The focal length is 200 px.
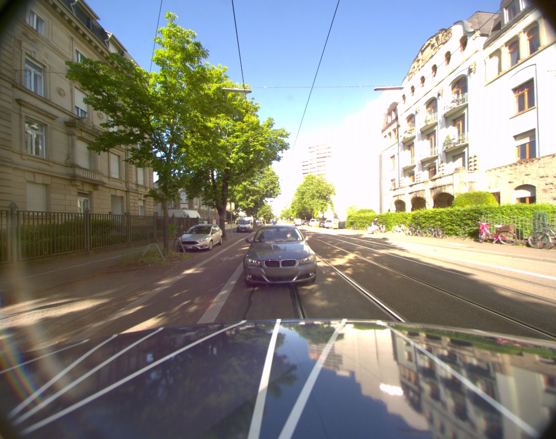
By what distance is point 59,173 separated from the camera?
13268 mm

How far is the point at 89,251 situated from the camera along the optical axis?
911 cm

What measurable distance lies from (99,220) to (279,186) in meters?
36.0

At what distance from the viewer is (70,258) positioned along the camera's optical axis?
8.13m

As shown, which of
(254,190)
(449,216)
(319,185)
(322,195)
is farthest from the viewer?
(322,195)

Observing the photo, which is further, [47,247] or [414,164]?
[414,164]

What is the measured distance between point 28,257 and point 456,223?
2088 cm

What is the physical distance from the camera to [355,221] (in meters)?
27.6

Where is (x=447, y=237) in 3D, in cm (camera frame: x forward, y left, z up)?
(1287, -1112, -107)

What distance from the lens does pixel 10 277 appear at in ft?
19.9

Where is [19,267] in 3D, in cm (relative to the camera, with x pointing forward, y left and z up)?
(650, 865, -153)

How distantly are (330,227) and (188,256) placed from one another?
1076 inches

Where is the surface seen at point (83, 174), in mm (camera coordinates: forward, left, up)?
(14568, 14589, 3547)

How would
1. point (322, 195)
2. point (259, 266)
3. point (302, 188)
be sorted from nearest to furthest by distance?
point (259, 266), point (322, 195), point (302, 188)

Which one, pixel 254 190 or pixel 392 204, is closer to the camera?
pixel 392 204

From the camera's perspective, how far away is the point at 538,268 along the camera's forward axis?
632 cm

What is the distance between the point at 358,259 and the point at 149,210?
23.4m

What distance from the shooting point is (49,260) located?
747 centimetres

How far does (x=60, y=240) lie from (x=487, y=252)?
18635mm

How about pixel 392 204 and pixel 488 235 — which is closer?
pixel 488 235

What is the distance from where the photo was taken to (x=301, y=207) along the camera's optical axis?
2765 inches

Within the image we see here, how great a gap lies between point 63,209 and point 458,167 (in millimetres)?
32220

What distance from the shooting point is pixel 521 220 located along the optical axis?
35.4 ft
